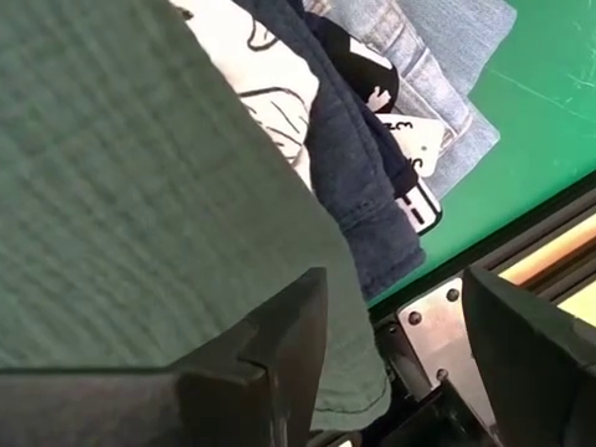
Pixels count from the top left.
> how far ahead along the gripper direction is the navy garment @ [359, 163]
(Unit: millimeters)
66 millimeters.
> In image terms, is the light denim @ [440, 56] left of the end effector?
No.
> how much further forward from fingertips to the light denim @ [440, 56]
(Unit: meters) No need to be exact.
0.12 meters ahead.
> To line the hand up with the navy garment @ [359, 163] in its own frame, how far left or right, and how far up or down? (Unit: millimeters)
You'd move 10 millimeters left and 21 millimeters up.
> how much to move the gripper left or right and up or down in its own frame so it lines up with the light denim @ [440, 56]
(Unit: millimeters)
Move 31 millimeters right and 64 millimeters up.
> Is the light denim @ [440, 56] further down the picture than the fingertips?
No.
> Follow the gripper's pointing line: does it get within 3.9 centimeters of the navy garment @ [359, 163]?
Yes.
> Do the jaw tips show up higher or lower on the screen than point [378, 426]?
In the photo, the jaw tips appear higher than point [378, 426].
